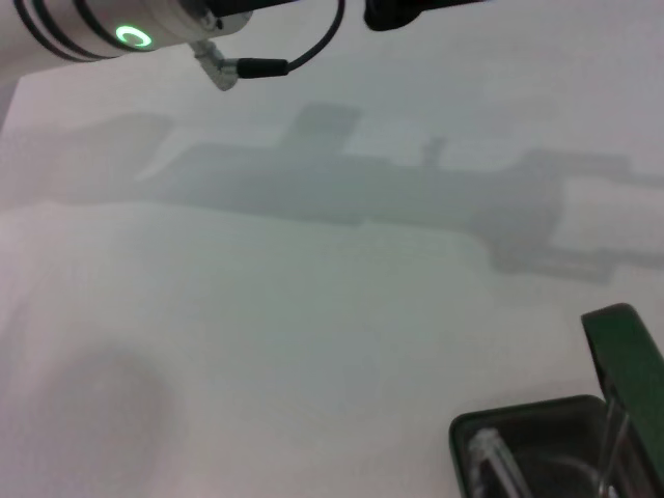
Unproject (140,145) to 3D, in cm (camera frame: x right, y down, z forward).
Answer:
(-13.9, -7.4, 44.4)

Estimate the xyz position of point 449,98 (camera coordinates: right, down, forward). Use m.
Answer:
(0.076, -0.105, 0.432)

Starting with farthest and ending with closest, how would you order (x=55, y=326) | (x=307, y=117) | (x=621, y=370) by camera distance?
1. (x=307, y=117)
2. (x=55, y=326)
3. (x=621, y=370)

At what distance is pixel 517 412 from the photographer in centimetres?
27.1

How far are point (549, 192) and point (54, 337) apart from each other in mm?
284

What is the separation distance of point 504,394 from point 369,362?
63 millimetres

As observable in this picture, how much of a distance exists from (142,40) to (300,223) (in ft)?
0.451

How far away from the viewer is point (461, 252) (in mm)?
338

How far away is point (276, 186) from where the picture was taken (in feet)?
1.299

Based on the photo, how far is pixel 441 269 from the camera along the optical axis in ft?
1.090

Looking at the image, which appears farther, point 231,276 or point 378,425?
point 231,276

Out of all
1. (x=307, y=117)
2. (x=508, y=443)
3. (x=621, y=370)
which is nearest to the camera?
(x=621, y=370)

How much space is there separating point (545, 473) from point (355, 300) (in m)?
0.122

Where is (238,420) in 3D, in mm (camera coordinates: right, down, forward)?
(-46, 78, 290)

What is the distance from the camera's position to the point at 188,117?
460 mm

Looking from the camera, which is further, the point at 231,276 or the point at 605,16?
the point at 605,16

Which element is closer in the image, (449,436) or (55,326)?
(449,436)

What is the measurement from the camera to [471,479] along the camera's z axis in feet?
0.835

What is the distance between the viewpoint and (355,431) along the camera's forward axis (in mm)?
279

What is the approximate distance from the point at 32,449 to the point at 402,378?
0.577 ft

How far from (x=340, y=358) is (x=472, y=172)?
0.147m

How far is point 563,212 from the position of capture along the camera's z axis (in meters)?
0.347

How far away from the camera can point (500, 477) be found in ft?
0.823
